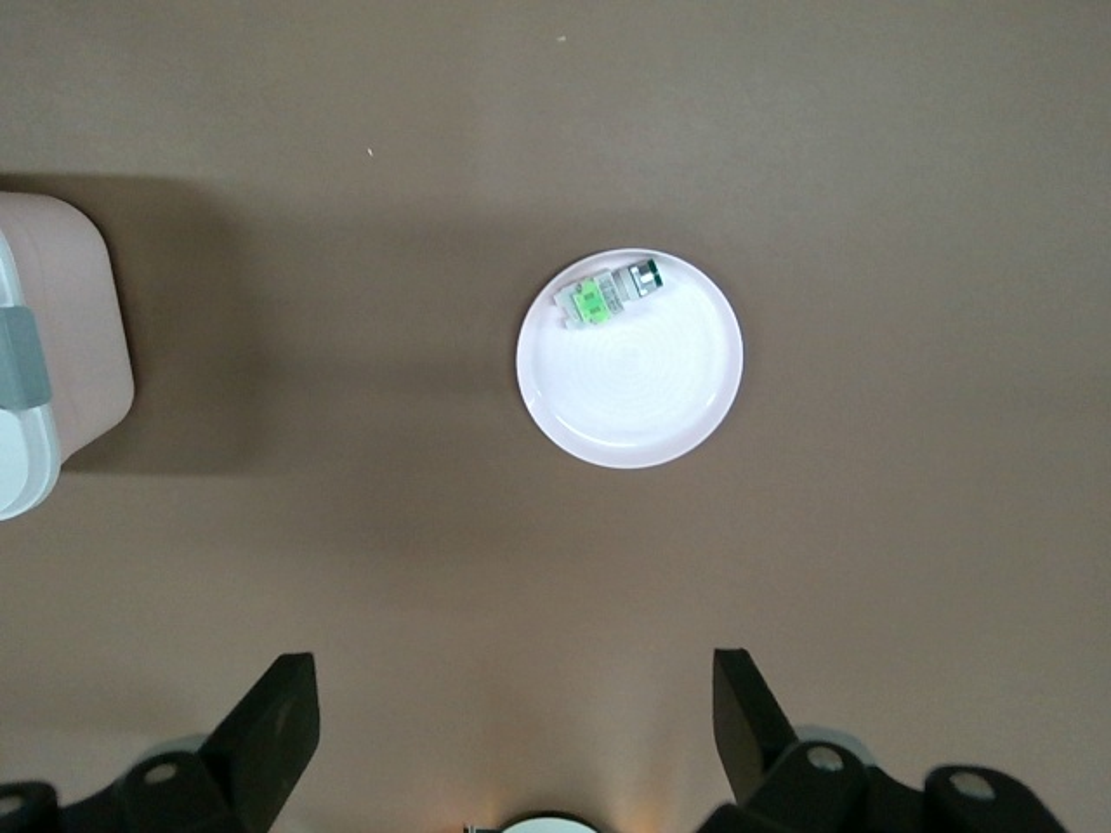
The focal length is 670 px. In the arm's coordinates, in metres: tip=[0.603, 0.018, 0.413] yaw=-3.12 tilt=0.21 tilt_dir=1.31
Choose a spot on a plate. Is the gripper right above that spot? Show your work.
Plate: at (627, 391)
Spot straight below the gripper: (570, 335)
Offset right in the picture ~ 0.048 m
Offset up in the picture ~ -0.048 m
Picture right, in the arm's axes = (cos(yaw), sin(yaw)) = (cos(-3.12), sin(-3.12)) = (-1.000, -0.022)
Picture up, in the arm's axes = (-sin(yaw), cos(yaw)) = (0.022, -1.000)
Move = offset right * picture right + offset up * picture up = 0.048 * (-1.000, -0.022) + (-0.048) * (0.022, -1.000) = (-0.049, 0.047) m
Goal = tip + move = (0.603, 0.018) + (-0.049, 0.047) = (0.554, 0.065) m
Length of the move = sqrt((-0.049)**2 + 0.047**2) = 0.068 m
Lined up (within 0.02 m)? 0.068 >= 0.02, so no
